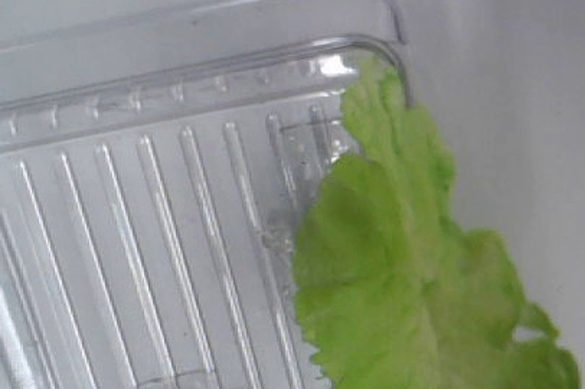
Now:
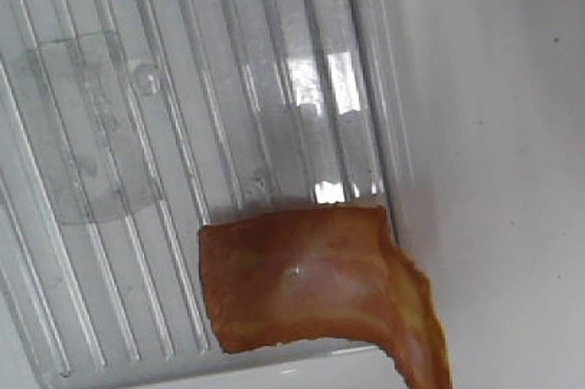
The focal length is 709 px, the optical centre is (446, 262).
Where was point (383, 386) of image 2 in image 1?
out of view
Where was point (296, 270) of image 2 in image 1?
out of view
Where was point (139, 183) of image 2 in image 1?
out of view
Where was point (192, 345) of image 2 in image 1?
out of view
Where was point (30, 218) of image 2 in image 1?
out of view
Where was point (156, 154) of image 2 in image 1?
out of view
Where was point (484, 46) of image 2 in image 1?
out of view
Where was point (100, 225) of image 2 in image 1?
out of view
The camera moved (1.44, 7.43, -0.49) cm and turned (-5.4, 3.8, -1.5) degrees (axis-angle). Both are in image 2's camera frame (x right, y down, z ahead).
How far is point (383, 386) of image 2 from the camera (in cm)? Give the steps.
Same point in image 1: out of view, so can't triangulate
Depth: about 23.9 cm
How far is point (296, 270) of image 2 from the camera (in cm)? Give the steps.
Same point in image 1: out of view, so can't triangulate
Depth: about 21.6 cm
